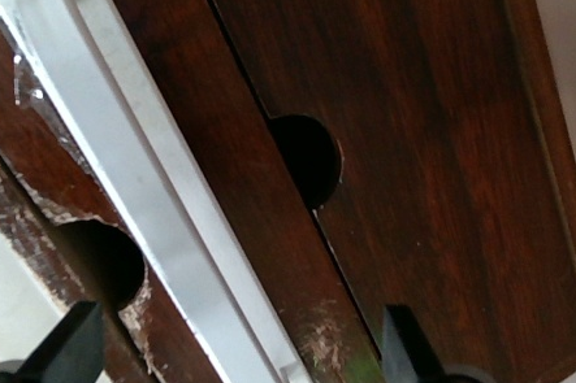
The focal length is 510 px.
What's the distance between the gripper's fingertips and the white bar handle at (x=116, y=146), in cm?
I'd put it at 6.0 cm.
